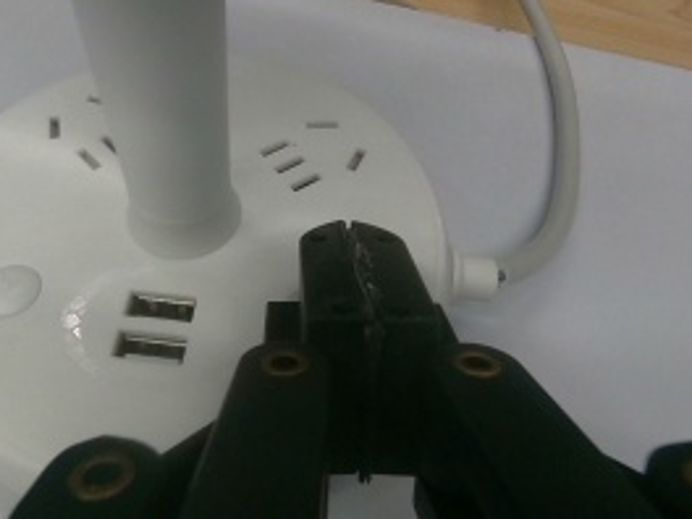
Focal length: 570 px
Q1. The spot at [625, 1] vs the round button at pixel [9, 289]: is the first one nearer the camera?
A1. no

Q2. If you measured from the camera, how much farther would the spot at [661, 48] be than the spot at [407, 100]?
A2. roughly 73 mm

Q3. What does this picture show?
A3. A black gripper is held over a round white power strip with sockets, USB ports and a thick cord.

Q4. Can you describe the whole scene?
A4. A round white power strip with a column rising from it sits on a pale surface, with two USB ports and groups of socket slots on its top. A light grey cord leaves its right side and runs up past a strip of wood at the top right. The closed jaws of a black gripper reach in from the bottom.

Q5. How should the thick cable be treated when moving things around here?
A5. Gently, without pulling or sharply bending it.

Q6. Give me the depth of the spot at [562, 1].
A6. roughly 285 mm

